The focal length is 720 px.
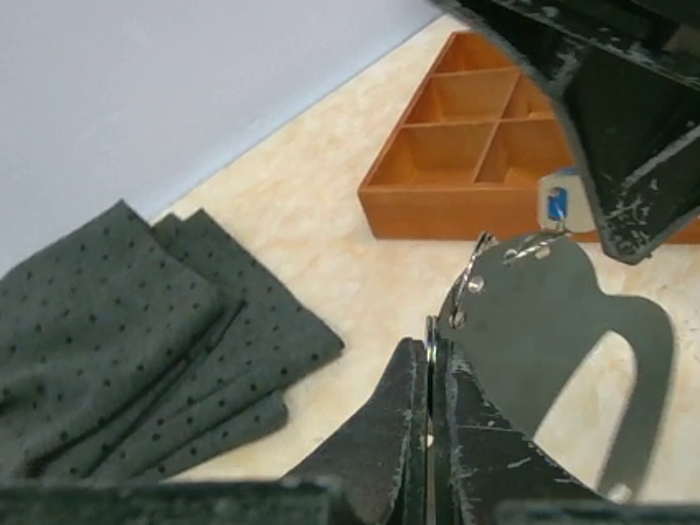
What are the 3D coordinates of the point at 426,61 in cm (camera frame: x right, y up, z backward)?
(8.6, 22.0, -78.0)

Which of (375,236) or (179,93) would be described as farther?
(179,93)

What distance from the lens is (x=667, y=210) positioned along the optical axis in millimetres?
200

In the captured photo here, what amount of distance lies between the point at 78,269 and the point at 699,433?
1.449 feet

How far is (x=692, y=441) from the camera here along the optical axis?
0.351 meters

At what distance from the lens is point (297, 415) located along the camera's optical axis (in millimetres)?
457

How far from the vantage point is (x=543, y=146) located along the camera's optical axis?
54.8 cm

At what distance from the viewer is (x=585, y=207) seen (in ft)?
0.710

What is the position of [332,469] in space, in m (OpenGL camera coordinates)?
(-0.002, -0.024, -0.082)

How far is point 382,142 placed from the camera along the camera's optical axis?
681 millimetres

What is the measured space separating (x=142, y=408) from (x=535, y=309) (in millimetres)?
366

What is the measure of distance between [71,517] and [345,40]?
32.63 inches

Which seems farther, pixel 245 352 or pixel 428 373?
pixel 245 352

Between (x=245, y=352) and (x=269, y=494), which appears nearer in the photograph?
(x=269, y=494)

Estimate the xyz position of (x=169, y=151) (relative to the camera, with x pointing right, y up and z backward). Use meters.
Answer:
(-0.175, 0.110, -0.727)

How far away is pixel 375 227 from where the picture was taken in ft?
1.828

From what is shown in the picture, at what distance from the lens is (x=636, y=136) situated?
183 mm

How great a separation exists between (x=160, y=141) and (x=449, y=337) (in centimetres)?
62.3

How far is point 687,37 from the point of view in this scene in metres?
0.139

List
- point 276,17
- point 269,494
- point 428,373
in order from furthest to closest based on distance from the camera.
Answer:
point 276,17 > point 428,373 > point 269,494

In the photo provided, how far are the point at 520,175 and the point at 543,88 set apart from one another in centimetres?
40.9

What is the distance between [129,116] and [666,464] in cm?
55.6

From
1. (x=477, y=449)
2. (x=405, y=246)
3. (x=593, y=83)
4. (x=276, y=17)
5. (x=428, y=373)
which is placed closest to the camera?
(x=477, y=449)
